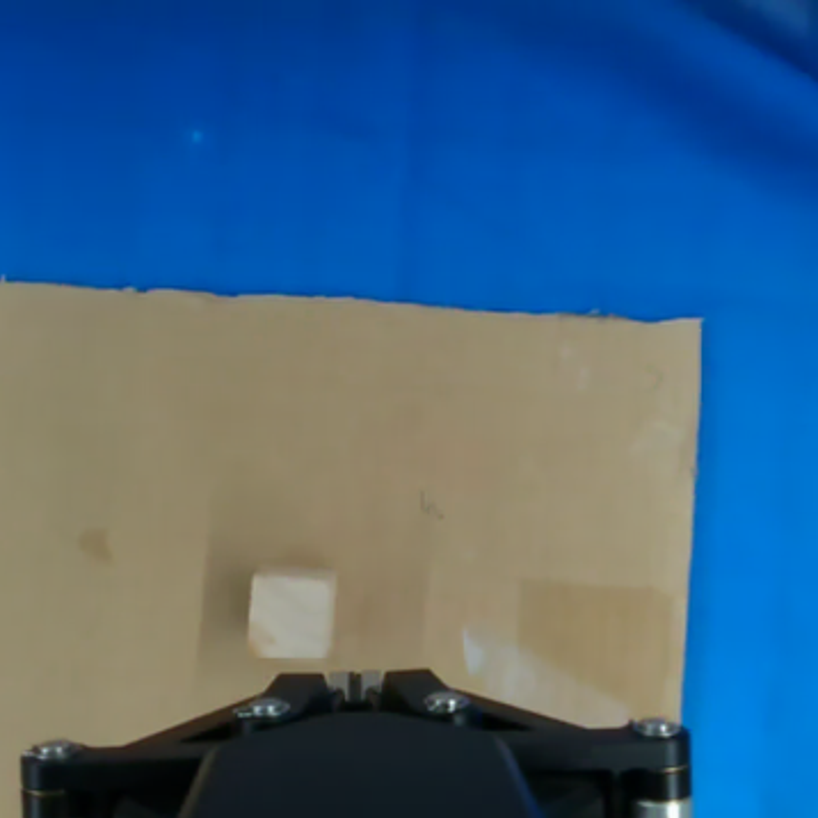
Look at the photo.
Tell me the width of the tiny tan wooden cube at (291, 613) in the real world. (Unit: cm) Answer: 3.1 cm
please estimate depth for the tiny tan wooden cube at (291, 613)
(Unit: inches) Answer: 15.3 in
